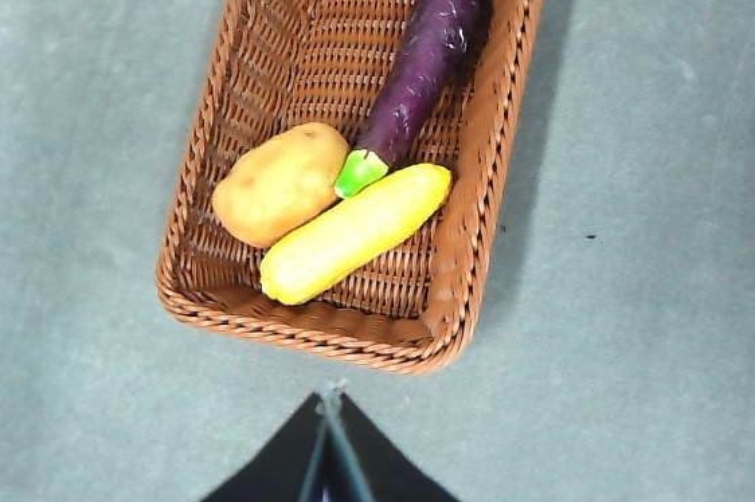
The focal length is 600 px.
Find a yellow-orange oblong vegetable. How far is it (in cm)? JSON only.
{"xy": [355, 231], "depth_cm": 35.7}
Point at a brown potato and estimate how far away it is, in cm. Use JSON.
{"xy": [281, 181], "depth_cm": 35.1}
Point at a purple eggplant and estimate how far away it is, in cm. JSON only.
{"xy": [422, 66], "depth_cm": 36.2}
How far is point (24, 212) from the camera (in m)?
0.463
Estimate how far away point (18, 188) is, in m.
0.468
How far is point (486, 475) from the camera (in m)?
0.367
